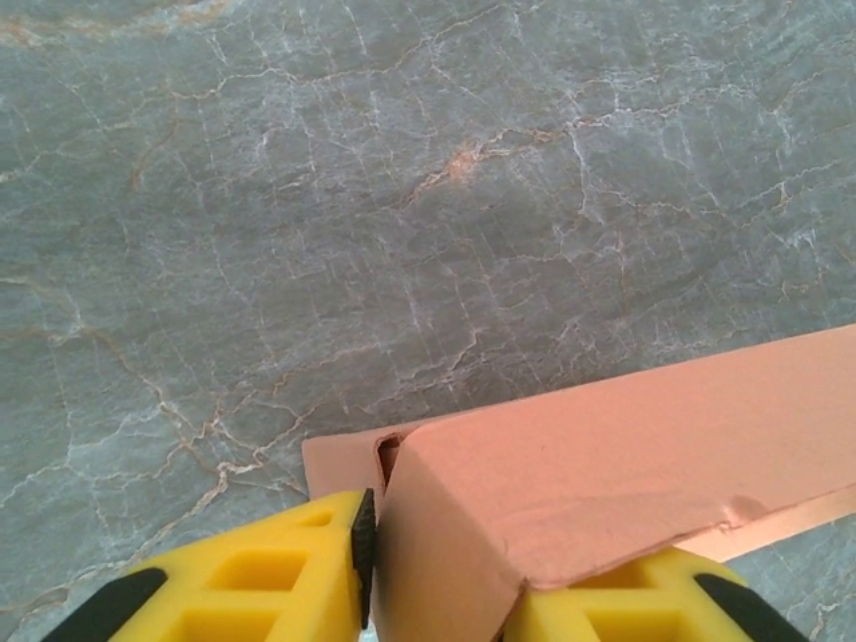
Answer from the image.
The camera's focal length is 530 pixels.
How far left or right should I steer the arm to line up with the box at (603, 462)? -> 2.8 cm to the right
